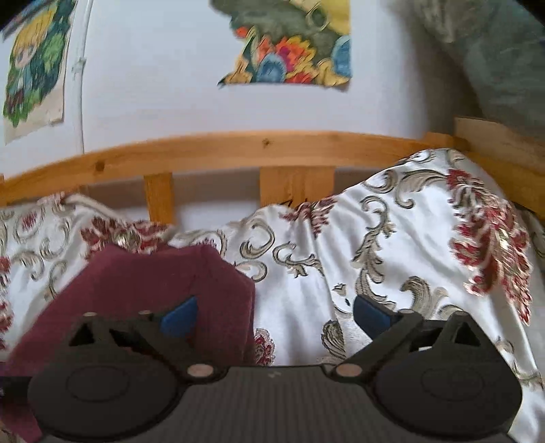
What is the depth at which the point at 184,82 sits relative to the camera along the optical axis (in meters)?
0.365

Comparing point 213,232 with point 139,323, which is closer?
point 139,323

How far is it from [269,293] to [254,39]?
0.416 meters

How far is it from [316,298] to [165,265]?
0.485 ft

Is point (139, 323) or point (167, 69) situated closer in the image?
point (139, 323)

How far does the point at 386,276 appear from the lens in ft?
0.748

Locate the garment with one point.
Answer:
(153, 283)

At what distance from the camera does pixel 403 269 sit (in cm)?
22.2

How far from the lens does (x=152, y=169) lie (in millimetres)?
355

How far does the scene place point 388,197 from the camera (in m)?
0.295

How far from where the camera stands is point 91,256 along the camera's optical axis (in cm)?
31.6

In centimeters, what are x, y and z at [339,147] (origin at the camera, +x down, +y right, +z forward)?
(-13.9, 9.9, 36.8)

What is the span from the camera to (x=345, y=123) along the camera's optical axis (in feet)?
1.370

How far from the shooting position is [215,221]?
43.1 centimetres

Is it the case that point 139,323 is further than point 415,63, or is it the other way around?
point 415,63

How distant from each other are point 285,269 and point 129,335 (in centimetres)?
20.4

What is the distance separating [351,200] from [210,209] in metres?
0.234

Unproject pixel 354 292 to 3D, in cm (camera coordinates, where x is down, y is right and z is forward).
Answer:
(5.4, 7.5, 23.0)
